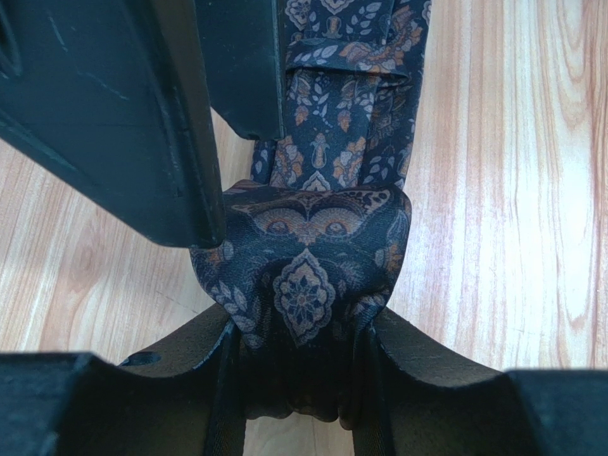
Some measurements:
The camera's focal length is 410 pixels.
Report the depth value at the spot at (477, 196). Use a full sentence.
In camera coordinates, the spot at (477, 196) has a depth of 15.7 centimetres.
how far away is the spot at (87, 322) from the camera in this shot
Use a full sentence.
The spot at (87, 322) appears at a camera distance of 16.0 centimetres.
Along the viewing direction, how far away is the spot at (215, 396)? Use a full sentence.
From the lens, the spot at (215, 396) is about 7.6 centimetres away.
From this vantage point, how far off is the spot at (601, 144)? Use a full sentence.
From the lens, the spot at (601, 144) is about 15.7 centimetres away.
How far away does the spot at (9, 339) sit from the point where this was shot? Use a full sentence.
Seen from the camera, the spot at (9, 339) lies at a depth of 16.1 centimetres.
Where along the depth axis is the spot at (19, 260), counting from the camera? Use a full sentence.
Relative to the camera, the spot at (19, 260) sits at a depth of 16.8 centimetres.
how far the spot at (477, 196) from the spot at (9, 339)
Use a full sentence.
The vector from the spot at (477, 196) to the spot at (9, 339) has a length of 19.2 centimetres.
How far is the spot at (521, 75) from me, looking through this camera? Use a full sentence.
In this image, the depth of the spot at (521, 75) is roughly 16.7 centimetres.
